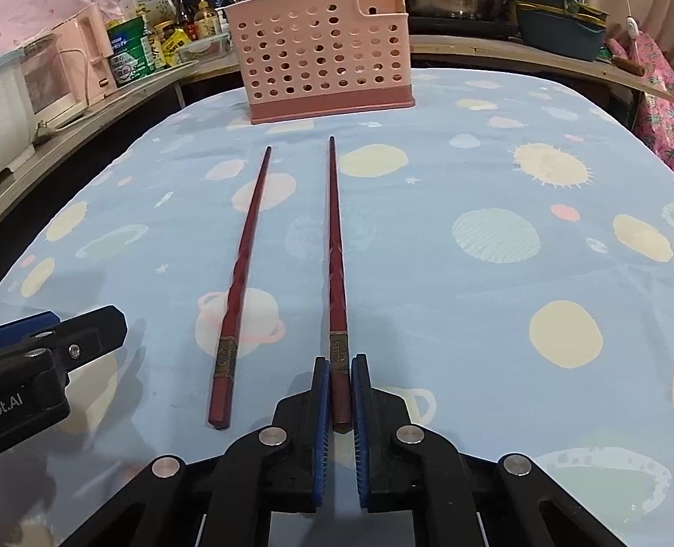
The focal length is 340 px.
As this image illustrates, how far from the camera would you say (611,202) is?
0.178 metres

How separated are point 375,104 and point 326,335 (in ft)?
0.937

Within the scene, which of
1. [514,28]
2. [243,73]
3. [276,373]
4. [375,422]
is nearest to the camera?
[375,422]

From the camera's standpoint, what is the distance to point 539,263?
0.151 meters

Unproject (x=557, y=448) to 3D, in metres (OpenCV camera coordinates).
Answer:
(0.076, 0.060, 0.090)

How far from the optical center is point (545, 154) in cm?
22.9

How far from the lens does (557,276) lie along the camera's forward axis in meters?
0.143

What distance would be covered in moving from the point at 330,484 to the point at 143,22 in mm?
1064

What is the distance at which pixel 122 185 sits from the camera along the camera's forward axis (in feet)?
1.015

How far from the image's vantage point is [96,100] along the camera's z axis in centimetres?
57.6

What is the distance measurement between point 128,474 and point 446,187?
0.231 metres

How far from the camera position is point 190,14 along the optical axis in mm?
839

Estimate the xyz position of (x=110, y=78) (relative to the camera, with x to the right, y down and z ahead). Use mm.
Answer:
(-543, -472, 601)

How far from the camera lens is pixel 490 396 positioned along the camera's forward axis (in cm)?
11.1

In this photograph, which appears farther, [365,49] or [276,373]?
[365,49]

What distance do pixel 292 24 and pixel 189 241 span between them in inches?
9.55

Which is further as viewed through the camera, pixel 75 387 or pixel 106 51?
pixel 106 51

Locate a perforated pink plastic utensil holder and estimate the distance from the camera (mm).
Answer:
(324, 54), 300 mm
